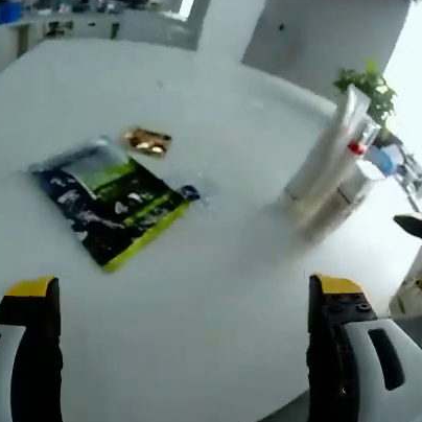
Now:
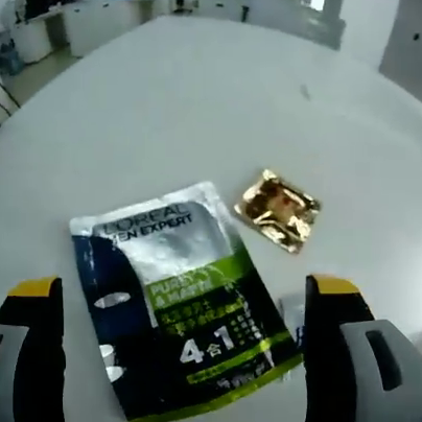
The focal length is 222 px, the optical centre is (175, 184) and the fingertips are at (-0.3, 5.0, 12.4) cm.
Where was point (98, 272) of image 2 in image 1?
[55, 185]
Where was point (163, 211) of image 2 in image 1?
[82, 150]
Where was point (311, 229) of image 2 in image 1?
[169, 148]
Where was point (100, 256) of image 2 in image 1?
[53, 177]
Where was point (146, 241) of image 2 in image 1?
[77, 163]
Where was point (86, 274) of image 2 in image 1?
[47, 188]
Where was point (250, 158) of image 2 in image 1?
[124, 123]
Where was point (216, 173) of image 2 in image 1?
[104, 131]
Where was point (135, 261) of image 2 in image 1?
[73, 173]
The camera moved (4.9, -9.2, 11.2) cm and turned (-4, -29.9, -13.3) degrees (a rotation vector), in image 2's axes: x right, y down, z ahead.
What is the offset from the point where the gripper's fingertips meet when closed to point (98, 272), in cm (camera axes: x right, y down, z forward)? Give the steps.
Match in image 1: (55, 185)
Lens distortion: too large to triangulate
Estimated depth: about 13.5 cm
Right of the camera: about -5.2 cm
Down from the camera: about 5.9 cm
From the fingertips = (right, down, depth) - fingertips = (-5.2, 5.9, 13.5) - (-0.3, 5.0, 12.4) = (-4.9, 0.9, 1.1) cm
Would the fingertips close on that exact spot? maybe
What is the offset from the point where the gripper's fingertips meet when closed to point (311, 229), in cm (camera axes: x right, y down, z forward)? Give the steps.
Match in image 1: (169, 148)
Lens distortion: too large to triangulate
Estimated depth: about 15.6 cm
Right of the camera: about 11.2 cm
Down from the camera: about 3.7 cm
From the fingertips = (right, down, depth) - fingertips = (11.2, 3.7, 15.6) - (-0.3, 5.0, 12.4) = (11.5, -1.3, 3.2) cm
Would the fingertips close on that exact spot? no
